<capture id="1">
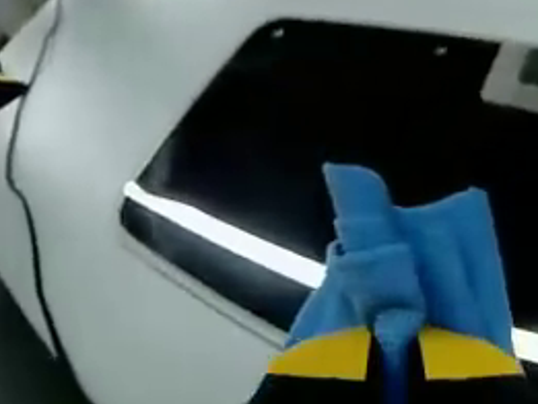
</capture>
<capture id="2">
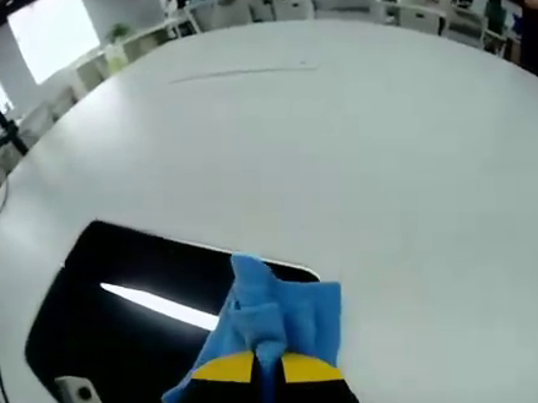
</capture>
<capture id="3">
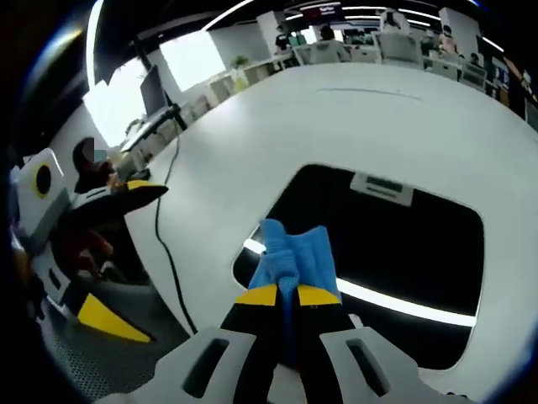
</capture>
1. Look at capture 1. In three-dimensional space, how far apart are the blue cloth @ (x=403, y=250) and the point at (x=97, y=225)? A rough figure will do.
18cm
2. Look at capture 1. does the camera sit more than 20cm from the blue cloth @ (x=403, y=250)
no
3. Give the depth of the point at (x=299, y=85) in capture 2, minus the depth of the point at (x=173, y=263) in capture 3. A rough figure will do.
15cm
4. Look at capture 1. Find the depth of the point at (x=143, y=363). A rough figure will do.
18cm
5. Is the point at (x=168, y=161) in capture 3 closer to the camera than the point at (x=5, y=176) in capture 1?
no
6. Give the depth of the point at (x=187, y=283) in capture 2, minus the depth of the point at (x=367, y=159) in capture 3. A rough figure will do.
-4cm
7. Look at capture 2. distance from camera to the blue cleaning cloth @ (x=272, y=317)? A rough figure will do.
11cm
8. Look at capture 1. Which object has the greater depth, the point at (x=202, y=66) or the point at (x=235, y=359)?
the point at (x=202, y=66)
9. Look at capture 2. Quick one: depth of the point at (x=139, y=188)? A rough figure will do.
24cm
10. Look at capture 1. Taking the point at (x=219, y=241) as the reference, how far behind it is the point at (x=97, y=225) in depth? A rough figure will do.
5cm
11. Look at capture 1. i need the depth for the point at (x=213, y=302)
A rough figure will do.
18cm
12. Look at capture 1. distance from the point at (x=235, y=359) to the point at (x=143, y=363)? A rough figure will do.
5cm
